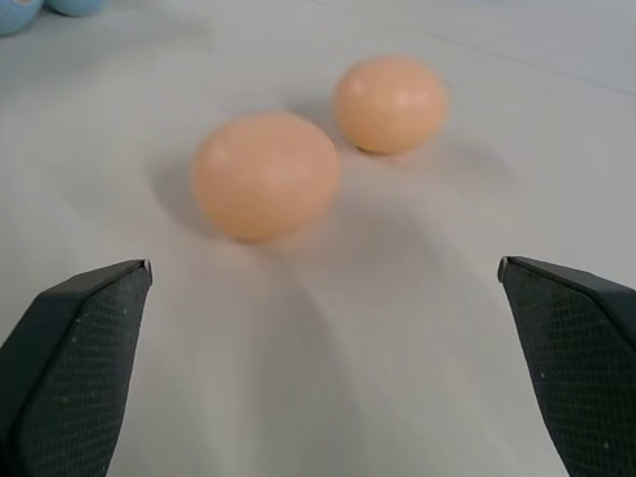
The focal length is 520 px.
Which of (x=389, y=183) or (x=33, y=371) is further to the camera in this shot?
(x=389, y=183)

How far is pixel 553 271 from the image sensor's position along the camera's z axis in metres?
0.090

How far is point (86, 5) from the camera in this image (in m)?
0.281

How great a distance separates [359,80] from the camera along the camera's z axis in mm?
215

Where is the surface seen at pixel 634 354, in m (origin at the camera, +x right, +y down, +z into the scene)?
(0.040, 0.015, 0.067)

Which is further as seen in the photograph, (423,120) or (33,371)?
(423,120)

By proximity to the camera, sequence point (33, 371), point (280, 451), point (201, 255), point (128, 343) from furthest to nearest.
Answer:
point (201, 255)
point (280, 451)
point (128, 343)
point (33, 371)

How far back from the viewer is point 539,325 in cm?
9.1

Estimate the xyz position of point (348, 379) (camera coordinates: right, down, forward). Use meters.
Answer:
(0.009, 0.041, 0.151)

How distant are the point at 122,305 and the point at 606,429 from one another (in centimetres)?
7.6

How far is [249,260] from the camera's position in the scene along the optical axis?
0.609 ft

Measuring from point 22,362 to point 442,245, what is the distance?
16.8 centimetres

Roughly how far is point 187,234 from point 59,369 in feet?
0.426

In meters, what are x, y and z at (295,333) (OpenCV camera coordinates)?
(-0.007, 0.030, 0.163)

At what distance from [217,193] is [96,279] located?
84mm

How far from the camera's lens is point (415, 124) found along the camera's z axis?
21.5 cm

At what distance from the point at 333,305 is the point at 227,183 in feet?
0.174

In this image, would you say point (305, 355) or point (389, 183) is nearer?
point (305, 355)

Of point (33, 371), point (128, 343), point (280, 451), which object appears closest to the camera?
point (33, 371)

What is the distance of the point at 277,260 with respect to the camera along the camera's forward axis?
0.617 ft

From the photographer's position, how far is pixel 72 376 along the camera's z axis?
6.6 centimetres

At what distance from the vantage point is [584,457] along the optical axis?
76mm

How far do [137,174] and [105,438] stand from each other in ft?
0.497
